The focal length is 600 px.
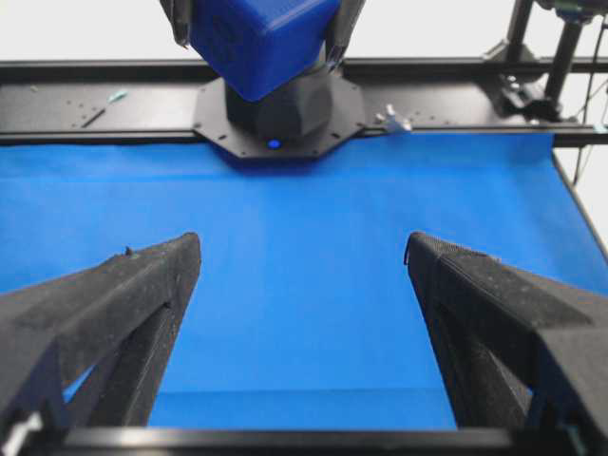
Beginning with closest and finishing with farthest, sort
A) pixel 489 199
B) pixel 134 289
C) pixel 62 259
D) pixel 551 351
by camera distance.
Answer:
pixel 551 351 < pixel 134 289 < pixel 62 259 < pixel 489 199

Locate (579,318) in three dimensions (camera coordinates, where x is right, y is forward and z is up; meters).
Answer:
(0.046, 0.096, -0.015)

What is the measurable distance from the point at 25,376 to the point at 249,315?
0.43 meters

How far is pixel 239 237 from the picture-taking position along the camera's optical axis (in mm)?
577

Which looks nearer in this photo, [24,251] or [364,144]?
[24,251]

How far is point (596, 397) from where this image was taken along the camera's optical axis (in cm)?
8.2

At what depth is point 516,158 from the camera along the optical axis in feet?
2.19

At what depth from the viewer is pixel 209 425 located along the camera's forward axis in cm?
44.1

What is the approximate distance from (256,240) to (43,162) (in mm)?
258

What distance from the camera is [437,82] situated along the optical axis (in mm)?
791

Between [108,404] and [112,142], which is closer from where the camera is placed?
[108,404]

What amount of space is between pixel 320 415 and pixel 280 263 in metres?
0.15

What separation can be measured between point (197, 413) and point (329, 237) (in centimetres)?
21.1

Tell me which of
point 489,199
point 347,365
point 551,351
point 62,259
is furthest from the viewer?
point 489,199

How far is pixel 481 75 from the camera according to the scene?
805 mm

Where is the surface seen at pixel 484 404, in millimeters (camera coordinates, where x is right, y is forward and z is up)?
(39, 124, -37)

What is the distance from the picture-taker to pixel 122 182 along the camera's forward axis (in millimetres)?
633

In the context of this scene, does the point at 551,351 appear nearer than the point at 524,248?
Yes

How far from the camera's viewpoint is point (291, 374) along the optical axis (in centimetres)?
47.2

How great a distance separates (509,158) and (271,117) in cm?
26.7

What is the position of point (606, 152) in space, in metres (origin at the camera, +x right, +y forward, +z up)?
(0.357, 0.685, 0.082)

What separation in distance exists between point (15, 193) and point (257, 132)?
0.846ft

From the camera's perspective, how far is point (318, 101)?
64.7 cm
